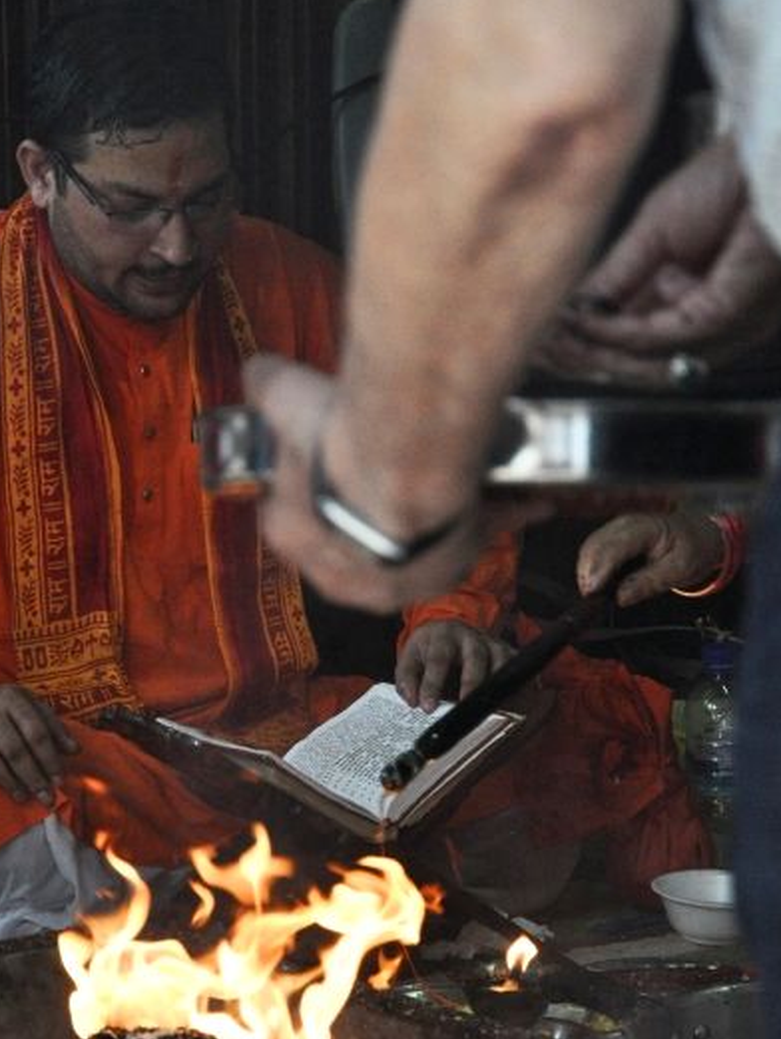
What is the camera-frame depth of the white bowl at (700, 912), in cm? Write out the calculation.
Edges: (652, 889), (734, 889)
True size parallel to the image plane ≈ 17.0 cm
Size in pixels = 734 - 652 = 82 px
Focal length ≈ 2040 px
Depth = focal length × true size / size in pixels = 2040 × 17.0 / 82 = 422.9 cm
